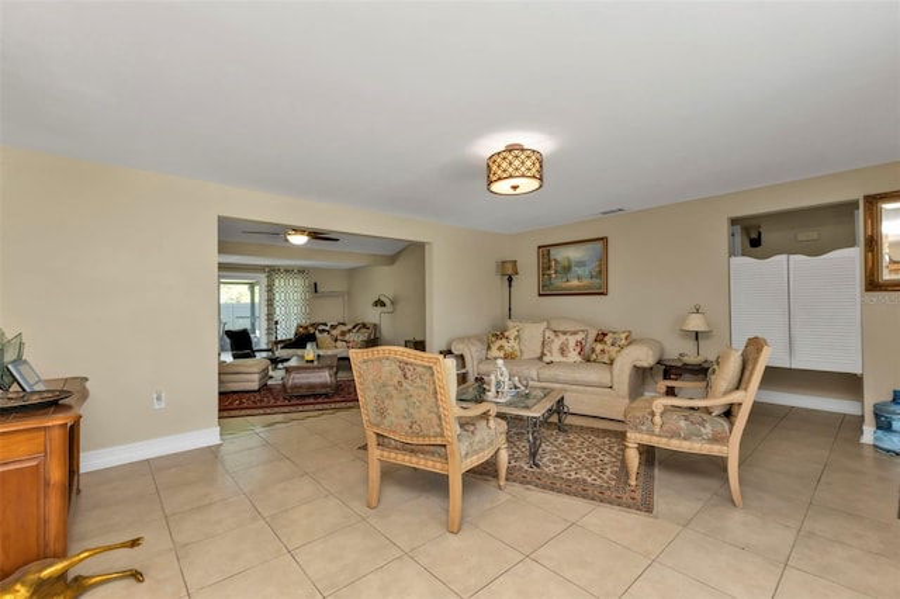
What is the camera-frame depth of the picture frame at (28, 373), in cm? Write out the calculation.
Opposite edges: (14, 360), (37, 391)
Actual size parallel to the image plane ≈ 18.4 cm
Apparent size = √((37 - 14)² + (391 - 360)²) = 39 px
Focal length ≈ 390 px
Distance from the camera = focal length × actual size / apparent size = 390 × 18.4 / 39 = 184.0 cm
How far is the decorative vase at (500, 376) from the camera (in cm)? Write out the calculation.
Opposite edges: (499, 358), (500, 400)
Actual size parallel to the image plane ≈ 34.9 cm
Apparent size = √((500 - 499)² + (400 - 358)²) = 42 px
Distance from the camera = focal length × actual size / apparent size = 390 × 34.9 / 42 = 324.1 cm
